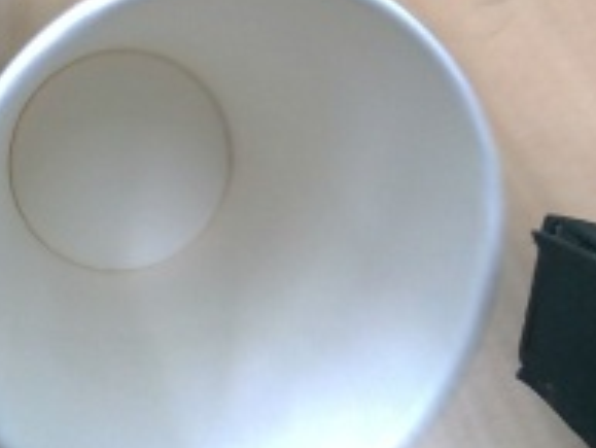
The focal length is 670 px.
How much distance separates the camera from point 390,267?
0.316 feet

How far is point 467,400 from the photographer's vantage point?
0.21 m

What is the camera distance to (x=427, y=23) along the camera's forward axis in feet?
1.08

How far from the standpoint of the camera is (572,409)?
92 mm

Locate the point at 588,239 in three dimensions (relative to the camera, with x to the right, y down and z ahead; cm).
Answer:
(3.5, 0.2, 8.9)

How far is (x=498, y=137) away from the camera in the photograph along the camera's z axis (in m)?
0.28

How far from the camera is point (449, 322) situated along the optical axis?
0.09 metres

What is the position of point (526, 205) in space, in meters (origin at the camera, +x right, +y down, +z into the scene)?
(0.081, -0.007, 0.262)

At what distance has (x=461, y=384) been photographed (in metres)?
0.21

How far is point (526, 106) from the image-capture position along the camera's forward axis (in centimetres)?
29.6

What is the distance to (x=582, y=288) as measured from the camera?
8.8cm
